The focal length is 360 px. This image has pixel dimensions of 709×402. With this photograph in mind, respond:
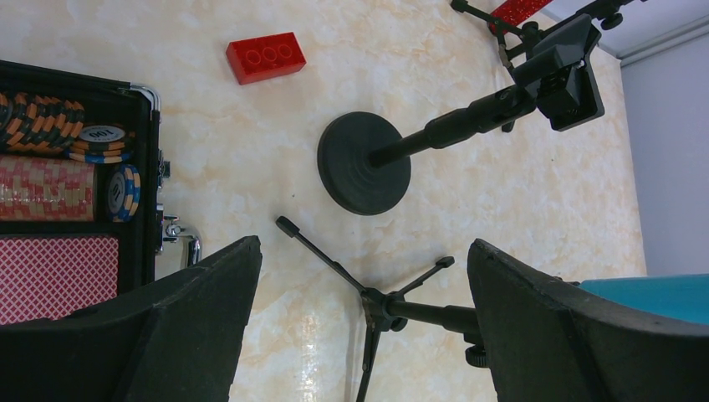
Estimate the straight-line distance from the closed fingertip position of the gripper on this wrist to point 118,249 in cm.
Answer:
18.6

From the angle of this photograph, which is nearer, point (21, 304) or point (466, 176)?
point (21, 304)

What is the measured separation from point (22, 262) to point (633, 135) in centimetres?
103.8

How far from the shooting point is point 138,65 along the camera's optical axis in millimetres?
286

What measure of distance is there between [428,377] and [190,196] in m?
0.309

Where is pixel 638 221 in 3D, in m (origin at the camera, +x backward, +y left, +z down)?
(-0.730, -0.568, 0.042)

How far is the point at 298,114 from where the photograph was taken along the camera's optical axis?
0.356 m

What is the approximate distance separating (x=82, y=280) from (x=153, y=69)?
0.170 m

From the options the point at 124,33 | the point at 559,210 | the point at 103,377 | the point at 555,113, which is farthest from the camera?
the point at 559,210

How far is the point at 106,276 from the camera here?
0.772 feet

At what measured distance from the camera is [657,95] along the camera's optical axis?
0.783 metres

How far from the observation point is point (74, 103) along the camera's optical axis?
0.233 meters

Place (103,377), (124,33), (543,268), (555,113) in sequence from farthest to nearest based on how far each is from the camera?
1. (543,268)
2. (124,33)
3. (555,113)
4. (103,377)

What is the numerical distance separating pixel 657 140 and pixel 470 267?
0.888m

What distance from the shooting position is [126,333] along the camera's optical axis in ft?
0.218

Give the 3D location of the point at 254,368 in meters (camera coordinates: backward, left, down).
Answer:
(-0.302, 0.089, 0.140)

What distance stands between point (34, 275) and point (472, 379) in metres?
0.430

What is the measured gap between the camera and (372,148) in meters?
0.374

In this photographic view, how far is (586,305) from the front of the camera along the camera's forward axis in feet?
0.264

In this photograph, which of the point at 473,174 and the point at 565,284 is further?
the point at 473,174

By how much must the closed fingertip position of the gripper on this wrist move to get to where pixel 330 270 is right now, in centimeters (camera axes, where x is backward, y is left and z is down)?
(-20.3, 2.9, 4.8)

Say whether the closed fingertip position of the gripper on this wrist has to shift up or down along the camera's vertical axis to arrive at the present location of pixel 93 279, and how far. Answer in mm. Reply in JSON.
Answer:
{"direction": "down", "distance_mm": 31}

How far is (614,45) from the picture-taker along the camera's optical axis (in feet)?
2.614

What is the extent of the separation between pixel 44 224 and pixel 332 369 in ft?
0.826

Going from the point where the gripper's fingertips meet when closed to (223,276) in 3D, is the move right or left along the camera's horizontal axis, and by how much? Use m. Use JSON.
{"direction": "left", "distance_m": 0.042}

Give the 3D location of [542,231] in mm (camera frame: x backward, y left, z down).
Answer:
(-546, -276, 46)

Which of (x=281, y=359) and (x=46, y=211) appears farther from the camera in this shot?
(x=281, y=359)
